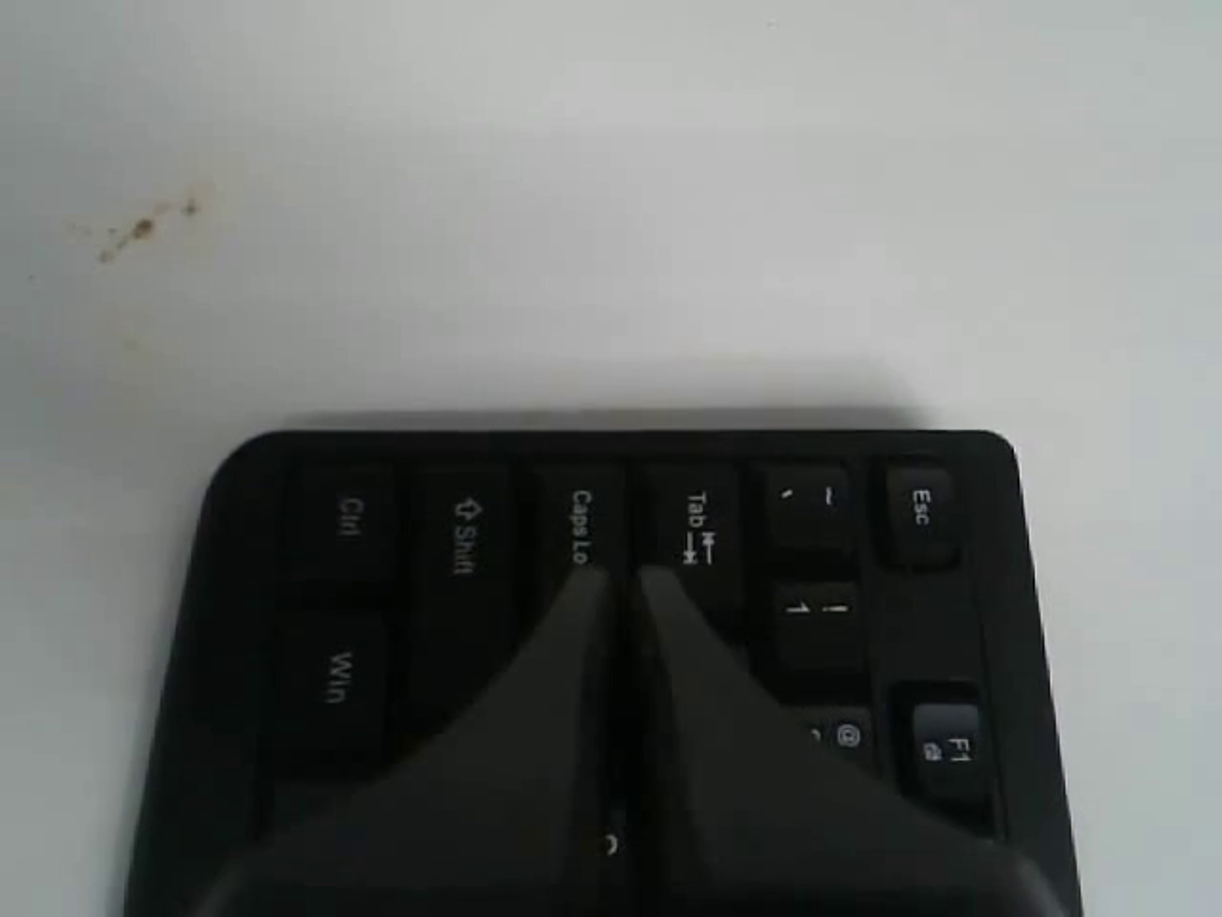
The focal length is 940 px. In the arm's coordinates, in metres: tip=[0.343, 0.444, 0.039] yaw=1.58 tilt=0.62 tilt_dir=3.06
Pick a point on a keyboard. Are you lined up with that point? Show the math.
Keyboard: pixel (382, 554)
Where the gripper would land if lowered vertically: (595, 681)
Offset right in the image ≈ -0.036 m
Offset up in the image ≈ 0.019 m
Image right, in the arm's axes = (cos(yaw), sin(yaw)) = (cos(1.58), sin(1.58)) = (-0.009, 1.000)
Image up, in the arm's axes = (-sin(yaw), cos(yaw)) = (-1.000, -0.009)
Move = offset right · image right + offset up · image up = -0.036 · (-0.009, 1.000) + 0.019 · (-1.000, -0.009) = (-0.019, -0.036) m
Target = tip + move = (0.343, 0.444) + (-0.019, -0.036) = (0.324, 0.408) m
Distance to move = √((-0.019)² + (-0.036)²) = 0.041 m
Lined up (within 0.02 m)? 0.041 ≥ 0.02, so no
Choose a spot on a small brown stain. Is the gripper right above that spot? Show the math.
Small brown stain: pixel (136, 230)
Where the gripper would land if lowered vertically: (595, 681)
Offset right in the image ≈ -0.091 m
Offset up in the image ≈ 0.084 m
Image right, in the arm's axes = (cos(yaw), sin(yaw)) = (cos(1.58), sin(1.58)) = (-0.009, 1.000)
Image up, in the arm's axes = (-sin(yaw), cos(yaw)) = (-1.000, -0.009)
Move = offset right · image right + offset up · image up = -0.091 · (-0.009, 1.000) + 0.084 · (-1.000, -0.009) = (-0.083, -0.092) m
Target = tip + move = (0.343, 0.444) + (-0.083, -0.092) = (0.260, 0.352) m
Distance to move = √((-0.083)² + (-0.092)²) = 0.124 m
Lined up (within 0.02 m)? 0.124 ≥ 0.02, so no
